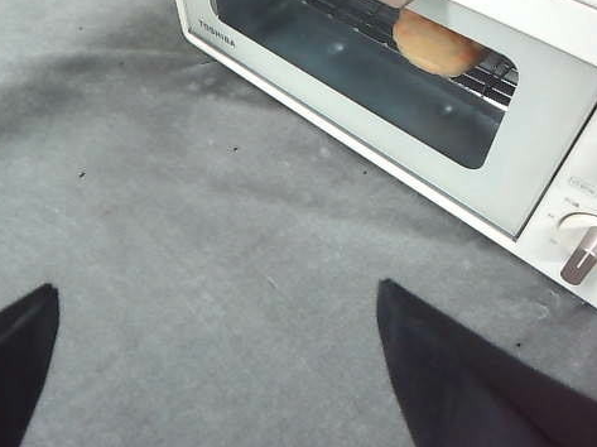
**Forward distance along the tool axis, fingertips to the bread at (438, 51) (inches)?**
Approx. 8.2 in.

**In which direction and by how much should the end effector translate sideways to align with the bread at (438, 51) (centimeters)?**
12.1 cm right to line up with the bread at (438, 51).

